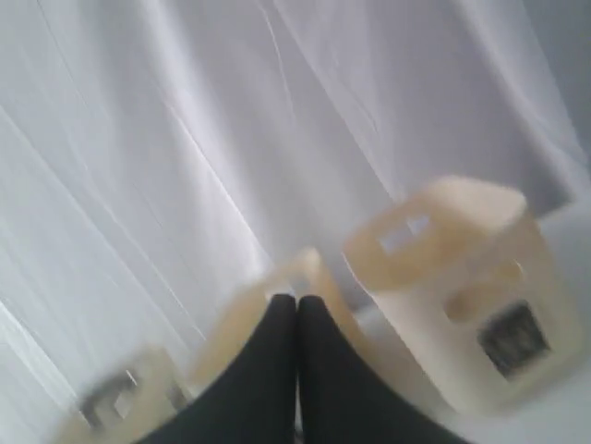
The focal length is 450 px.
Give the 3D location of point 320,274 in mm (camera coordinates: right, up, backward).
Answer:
(35, -95, -583)

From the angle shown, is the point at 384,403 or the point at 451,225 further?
the point at 451,225

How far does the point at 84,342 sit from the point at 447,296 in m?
0.685

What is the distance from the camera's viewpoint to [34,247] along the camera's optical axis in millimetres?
771

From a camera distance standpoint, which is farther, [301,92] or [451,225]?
[301,92]

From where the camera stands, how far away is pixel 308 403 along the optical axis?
77 mm

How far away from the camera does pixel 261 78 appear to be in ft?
2.342

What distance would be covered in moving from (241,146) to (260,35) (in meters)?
0.172

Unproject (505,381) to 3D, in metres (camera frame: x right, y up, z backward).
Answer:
(0.200, -0.171, -0.435)

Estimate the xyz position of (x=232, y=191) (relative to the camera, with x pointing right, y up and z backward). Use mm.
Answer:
(-102, 15, -756)

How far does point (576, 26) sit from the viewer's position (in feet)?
2.161

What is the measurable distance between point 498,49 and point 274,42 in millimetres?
335

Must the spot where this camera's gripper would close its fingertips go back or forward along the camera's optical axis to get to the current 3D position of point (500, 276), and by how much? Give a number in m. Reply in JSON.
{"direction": "forward", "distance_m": 0.285}

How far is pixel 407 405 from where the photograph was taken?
6.9 centimetres

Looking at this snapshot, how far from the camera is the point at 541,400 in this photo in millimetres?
416

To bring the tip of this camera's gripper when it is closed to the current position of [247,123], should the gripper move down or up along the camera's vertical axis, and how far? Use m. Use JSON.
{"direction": "up", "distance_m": 0.154}

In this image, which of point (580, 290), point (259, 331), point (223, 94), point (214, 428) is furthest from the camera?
point (223, 94)

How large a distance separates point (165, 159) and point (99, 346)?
364 mm

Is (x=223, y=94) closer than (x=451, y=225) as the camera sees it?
No

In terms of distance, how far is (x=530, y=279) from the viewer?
412mm

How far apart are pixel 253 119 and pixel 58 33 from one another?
1.029ft

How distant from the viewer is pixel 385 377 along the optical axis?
0.570m

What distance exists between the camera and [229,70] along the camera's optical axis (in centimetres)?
70.7

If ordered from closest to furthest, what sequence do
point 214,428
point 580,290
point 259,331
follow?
point 214,428
point 259,331
point 580,290

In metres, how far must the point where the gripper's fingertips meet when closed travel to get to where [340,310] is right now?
0.496

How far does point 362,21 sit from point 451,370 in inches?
20.11

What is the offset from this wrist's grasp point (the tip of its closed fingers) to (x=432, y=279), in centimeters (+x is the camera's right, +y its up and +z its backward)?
(11.5, -3.4, -25.8)
